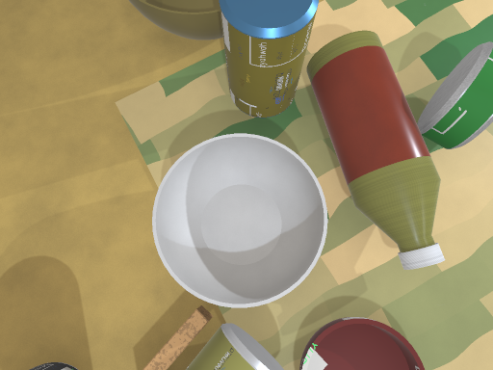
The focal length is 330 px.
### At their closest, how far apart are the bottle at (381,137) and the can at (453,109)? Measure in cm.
0.9 cm

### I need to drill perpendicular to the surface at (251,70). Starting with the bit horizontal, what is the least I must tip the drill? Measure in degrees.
0 deg

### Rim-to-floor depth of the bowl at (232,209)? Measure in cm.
4.7 cm

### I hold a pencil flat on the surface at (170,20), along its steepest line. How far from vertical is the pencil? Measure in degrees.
8 deg

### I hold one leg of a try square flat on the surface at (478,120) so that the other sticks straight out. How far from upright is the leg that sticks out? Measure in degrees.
54 deg

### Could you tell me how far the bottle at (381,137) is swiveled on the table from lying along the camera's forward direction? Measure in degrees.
13 deg

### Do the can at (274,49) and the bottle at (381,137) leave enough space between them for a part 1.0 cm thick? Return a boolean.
False

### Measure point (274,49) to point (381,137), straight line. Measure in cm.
10.3 cm

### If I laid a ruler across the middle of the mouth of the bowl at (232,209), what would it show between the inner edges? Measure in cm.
12.5 cm

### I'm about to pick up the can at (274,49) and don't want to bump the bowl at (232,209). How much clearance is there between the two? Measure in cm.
3.9 cm

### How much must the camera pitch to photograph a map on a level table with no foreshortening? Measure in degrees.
14 deg

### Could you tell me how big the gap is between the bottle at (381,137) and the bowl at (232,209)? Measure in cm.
3.1 cm

